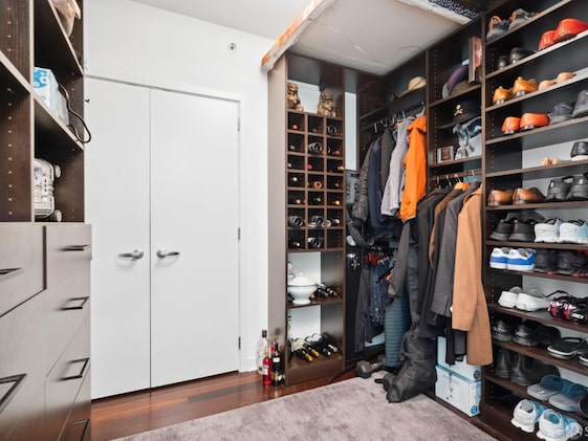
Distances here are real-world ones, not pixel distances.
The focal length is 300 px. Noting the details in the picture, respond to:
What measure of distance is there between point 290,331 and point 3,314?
2.37m

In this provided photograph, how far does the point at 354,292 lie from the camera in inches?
106

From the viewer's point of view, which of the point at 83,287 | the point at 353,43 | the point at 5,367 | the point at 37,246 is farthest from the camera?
the point at 353,43

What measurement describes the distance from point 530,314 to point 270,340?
184 cm

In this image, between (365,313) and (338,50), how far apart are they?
2121 mm

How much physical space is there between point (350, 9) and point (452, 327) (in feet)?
6.56

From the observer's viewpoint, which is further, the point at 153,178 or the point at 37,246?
the point at 153,178

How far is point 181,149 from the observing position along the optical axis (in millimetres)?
2382

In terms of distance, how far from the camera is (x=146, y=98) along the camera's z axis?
2.27 meters

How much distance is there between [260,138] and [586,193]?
85.6 inches

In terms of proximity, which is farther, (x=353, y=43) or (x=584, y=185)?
(x=353, y=43)

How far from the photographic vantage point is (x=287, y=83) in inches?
94.9

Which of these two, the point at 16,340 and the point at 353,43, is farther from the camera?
the point at 353,43

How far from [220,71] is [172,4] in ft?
1.76

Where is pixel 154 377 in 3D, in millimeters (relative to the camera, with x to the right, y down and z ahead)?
(-1028, 1162, 2279)

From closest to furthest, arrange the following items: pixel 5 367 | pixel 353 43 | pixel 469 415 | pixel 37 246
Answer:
pixel 5 367, pixel 37 246, pixel 469 415, pixel 353 43

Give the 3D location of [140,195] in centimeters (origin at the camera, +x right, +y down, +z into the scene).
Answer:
(-112, -18, 225)

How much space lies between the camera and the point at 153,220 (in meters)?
2.29

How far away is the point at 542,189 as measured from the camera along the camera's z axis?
184 cm

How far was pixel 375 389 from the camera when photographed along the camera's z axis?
87.3 inches

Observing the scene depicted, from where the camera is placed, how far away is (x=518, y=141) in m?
1.81

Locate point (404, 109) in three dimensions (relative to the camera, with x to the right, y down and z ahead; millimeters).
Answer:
(947, -955, 2596)

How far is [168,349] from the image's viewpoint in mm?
2328
